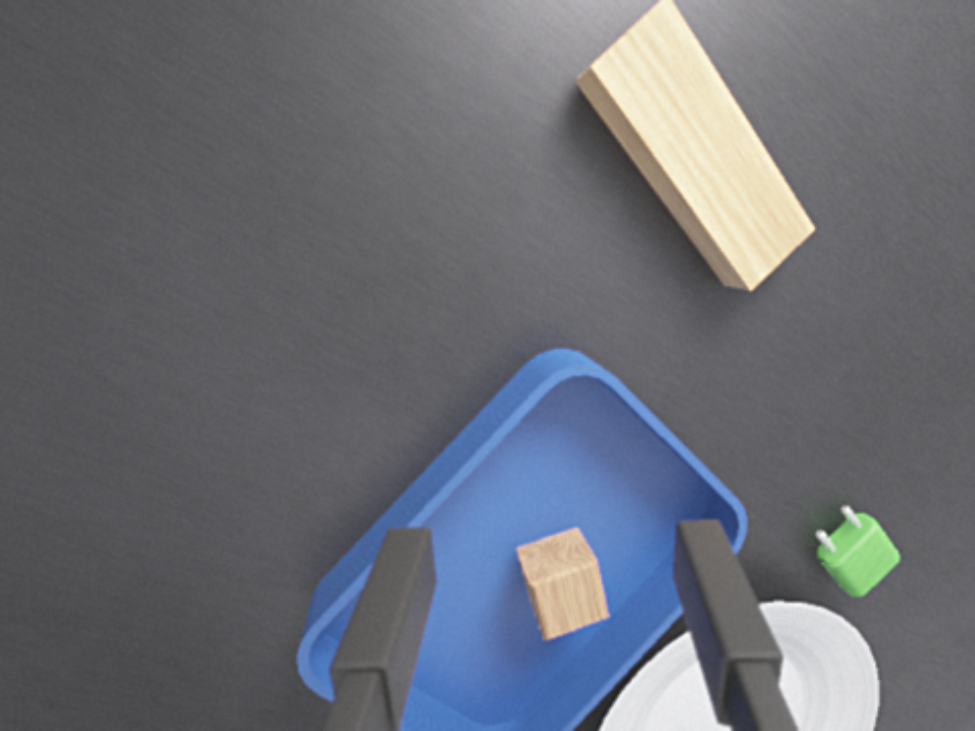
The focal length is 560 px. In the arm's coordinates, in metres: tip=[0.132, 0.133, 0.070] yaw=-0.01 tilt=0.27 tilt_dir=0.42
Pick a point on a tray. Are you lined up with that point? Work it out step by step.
Tray: at (512, 508)
Where the gripper would land: (476, 390)
Offset right in the picture ≈ 0.014 m
Offset up in the picture ≈ -0.057 m
Picture right, in the arm's axes = (cos(yaw), sin(yaw)) = (cos(-0.01), sin(-0.01)) = (1.000, -0.010)
Picture up, in the arm's axes = (-sin(yaw), cos(yaw)) = (0.010, 1.000)
Move = offset right × picture right + offset up × picture up = 0.014 × (1.000, -0.010) + (-0.057) × (0.010, 1.000) = (0.013, -0.057) m
Goal = tip + move = (0.132, 0.133) + (0.013, -0.057) = (0.145, 0.076) m
Length of the move = √(0.013² + (-0.057)²) = 0.058 m
Lined up (within 0.02 m)? 0.058 ≥ 0.02, so no
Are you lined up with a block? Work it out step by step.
Block: at (563, 583)
Where the gripper would land: (476, 390)
Offset right in the picture ≈ 0.029 m
Offset up in the picture ≈ -0.078 m
Picture right, in the arm's axes = (cos(yaw), sin(yaw)) = (cos(-0.01), sin(-0.01)) = (1.000, -0.010)
Picture up, in the arm's axes = (-sin(yaw), cos(yaw)) = (0.010, 1.000)
Move = offset right × picture right + offset up × picture up = 0.029 × (1.000, -0.010) + (-0.078) × (0.010, 1.000) = (0.028, -0.078) m
Goal = tip + move = (0.132, 0.133) + (0.028, -0.078) = (0.160, 0.055) m
Length of the move = √(0.028² + (-0.078)²) = 0.083 m
Lined up (within 0.02 m)? 0.083 ≥ 0.02, so no
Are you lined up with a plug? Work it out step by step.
Plug: at (856, 553)
Where the gripper would land: (476, 390)
Offset right in the picture ≈ 0.194 m
Offset up in the picture ≈ -0.103 m
Picture right, in the arm's axes = (cos(yaw), sin(yaw)) = (cos(-0.01), sin(-0.01)) = (1.000, -0.010)
Picture up, in the arm's axes = (-sin(yaw), cos(yaw)) = (0.010, 1.000)
Move = offset right × picture right + offset up × picture up = 0.194 × (1.000, -0.010) + (-0.103) × (0.010, 1.000) = (0.193, -0.105) m
Goal = tip + move = (0.132, 0.133) + (0.193, -0.105) = (0.325, 0.028) m
Length of the move = √(0.193² + (-0.105)²) = 0.220 m
Lined up (within 0.02 m)? 0.220 ≥ 0.02, so no
